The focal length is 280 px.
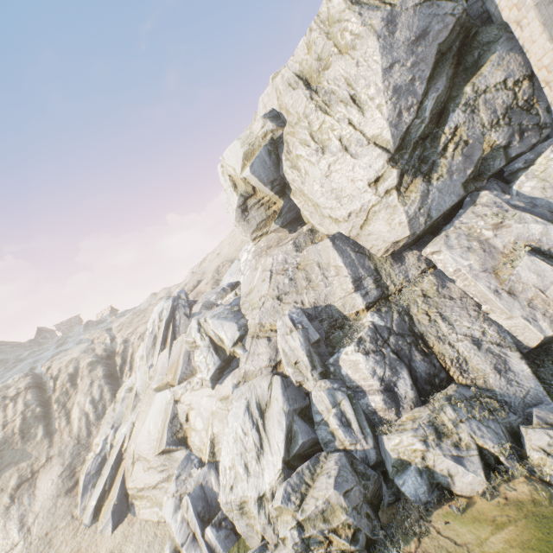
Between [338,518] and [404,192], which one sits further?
[404,192]

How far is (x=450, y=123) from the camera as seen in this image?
13578 mm

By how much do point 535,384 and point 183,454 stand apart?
1819 cm

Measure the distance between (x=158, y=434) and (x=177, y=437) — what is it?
2.03 meters

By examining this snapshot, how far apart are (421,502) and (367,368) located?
4963 mm

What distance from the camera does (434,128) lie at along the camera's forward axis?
13945mm

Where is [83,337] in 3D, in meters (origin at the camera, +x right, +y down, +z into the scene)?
(-34.33, 10.83, 49.16)

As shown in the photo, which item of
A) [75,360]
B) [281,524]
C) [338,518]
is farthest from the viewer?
[75,360]

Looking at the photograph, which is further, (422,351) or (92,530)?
(92,530)

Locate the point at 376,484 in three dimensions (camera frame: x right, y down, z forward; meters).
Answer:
(3.79, 7.89, 10.50)

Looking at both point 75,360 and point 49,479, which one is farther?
point 75,360

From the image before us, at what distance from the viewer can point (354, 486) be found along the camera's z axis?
9484 mm

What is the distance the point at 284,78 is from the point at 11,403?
139ft

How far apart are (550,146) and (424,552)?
706 inches

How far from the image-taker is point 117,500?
17.7 meters

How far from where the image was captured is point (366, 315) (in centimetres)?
1443

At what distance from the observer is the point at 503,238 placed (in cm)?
1263

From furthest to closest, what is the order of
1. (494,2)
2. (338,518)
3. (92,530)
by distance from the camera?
(92,530) → (494,2) → (338,518)

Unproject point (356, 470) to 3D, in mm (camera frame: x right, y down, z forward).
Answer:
(3092, 7503, 10695)

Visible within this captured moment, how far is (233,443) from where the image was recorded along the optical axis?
45.4 feet

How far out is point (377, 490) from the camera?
10570mm

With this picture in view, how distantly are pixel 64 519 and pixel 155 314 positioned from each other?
51.3 ft

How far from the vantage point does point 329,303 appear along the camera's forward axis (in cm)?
1611
